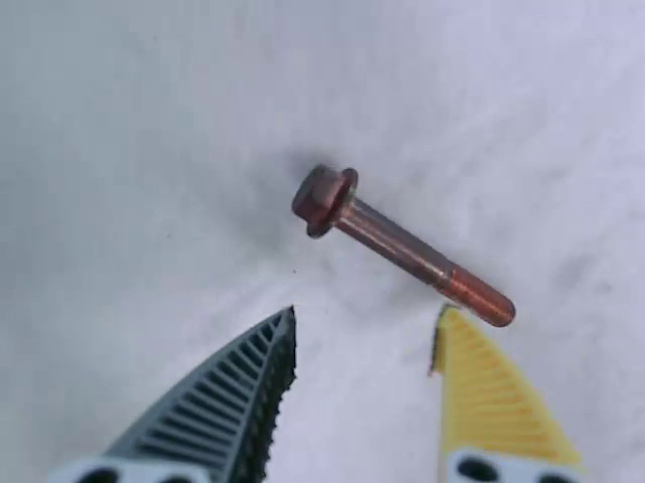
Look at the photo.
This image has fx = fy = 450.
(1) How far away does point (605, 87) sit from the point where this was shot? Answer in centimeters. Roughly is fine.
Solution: 12 cm
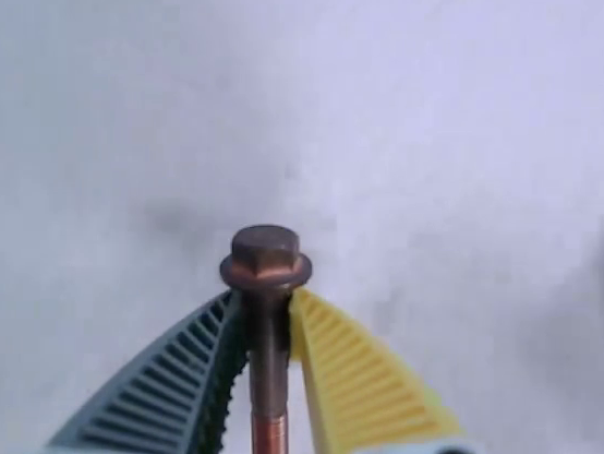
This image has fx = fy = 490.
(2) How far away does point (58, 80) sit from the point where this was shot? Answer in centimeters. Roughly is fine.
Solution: 13 cm
